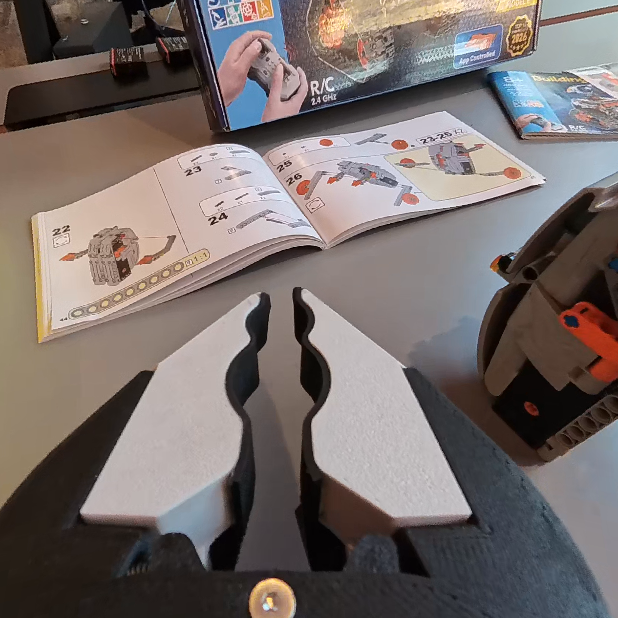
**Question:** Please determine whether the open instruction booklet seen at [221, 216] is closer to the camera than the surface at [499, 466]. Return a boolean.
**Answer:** false

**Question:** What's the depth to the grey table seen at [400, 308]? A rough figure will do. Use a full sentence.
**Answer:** The range from the camera to the grey table seen at [400, 308] is 9 inches.

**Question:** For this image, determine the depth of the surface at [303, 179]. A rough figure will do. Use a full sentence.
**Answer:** The distance from the camera to the surface at [303, 179] is 12 inches.

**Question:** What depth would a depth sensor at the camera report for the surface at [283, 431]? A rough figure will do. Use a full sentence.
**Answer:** Relative to the camera, the surface at [283, 431] sits at a depth of 7 inches.

